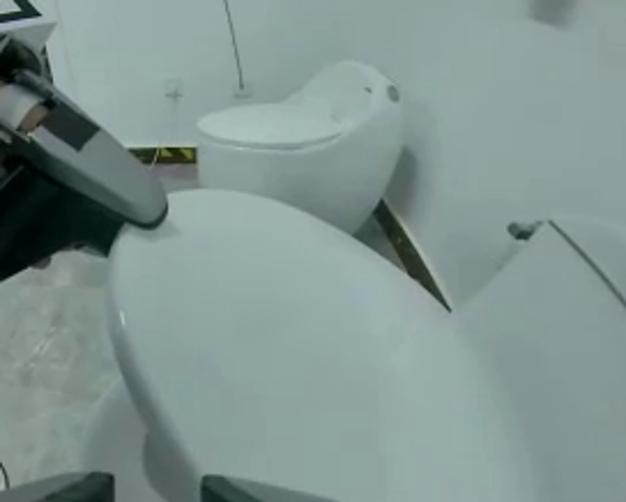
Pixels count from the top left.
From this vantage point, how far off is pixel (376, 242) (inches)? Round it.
59
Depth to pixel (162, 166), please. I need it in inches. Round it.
69
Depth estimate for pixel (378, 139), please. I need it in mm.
1112
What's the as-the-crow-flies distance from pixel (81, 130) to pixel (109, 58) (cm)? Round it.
179
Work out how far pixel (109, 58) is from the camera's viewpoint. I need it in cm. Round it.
145
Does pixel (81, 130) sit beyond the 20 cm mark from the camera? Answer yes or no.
No
